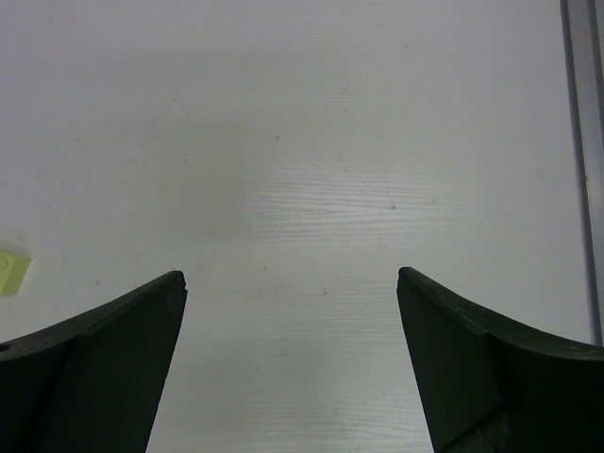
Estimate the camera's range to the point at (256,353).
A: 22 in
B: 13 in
B
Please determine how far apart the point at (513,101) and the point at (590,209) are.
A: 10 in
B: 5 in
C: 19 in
B
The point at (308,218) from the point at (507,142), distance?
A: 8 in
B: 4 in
A
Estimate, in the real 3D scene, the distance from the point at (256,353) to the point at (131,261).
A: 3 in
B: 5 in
B
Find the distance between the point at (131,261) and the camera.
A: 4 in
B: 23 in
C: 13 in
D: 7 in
C
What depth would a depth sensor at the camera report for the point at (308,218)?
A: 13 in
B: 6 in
A
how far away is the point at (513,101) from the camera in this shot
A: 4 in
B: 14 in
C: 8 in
B
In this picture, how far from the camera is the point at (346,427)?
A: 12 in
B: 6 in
A
